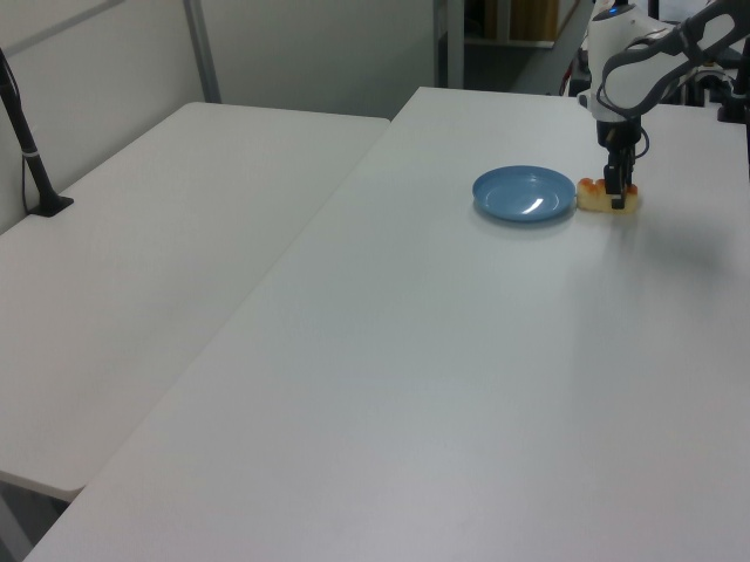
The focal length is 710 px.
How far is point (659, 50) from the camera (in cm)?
103.1
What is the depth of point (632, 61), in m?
1.065
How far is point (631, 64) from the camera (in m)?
1.065
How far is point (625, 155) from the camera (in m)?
1.290
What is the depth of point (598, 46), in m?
1.173
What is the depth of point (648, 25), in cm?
113.0
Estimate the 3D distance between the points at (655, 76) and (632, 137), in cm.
21.4
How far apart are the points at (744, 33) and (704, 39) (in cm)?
4.9
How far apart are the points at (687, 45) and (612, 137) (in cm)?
26.9
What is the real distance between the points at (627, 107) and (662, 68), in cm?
7.9
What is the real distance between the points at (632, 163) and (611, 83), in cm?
27.7
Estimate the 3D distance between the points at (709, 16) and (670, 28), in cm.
15.9
